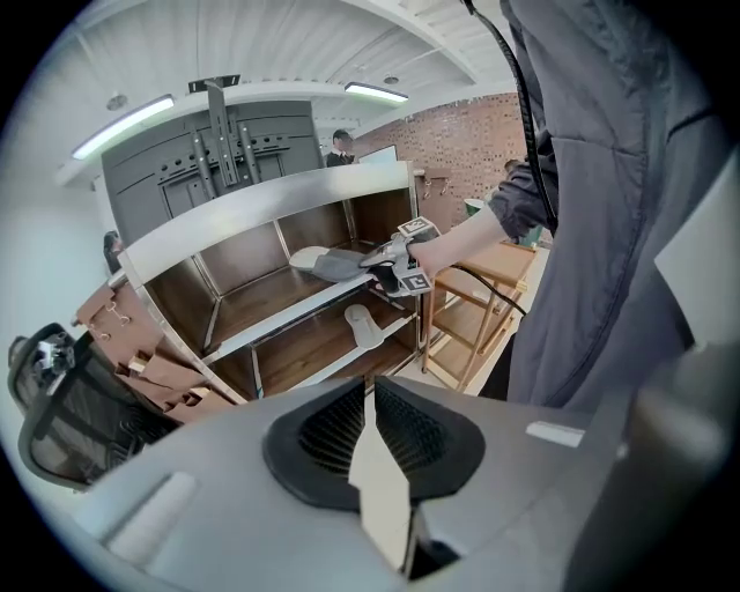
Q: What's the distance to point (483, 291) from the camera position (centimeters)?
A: 54.6 cm.
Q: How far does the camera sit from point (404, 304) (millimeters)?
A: 824 mm.
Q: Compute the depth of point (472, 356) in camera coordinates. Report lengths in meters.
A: 0.615 m.
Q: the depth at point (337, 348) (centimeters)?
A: 69.9 cm.
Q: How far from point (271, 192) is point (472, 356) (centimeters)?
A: 81.8 cm.
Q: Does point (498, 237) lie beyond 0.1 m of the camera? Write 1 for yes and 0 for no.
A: 1
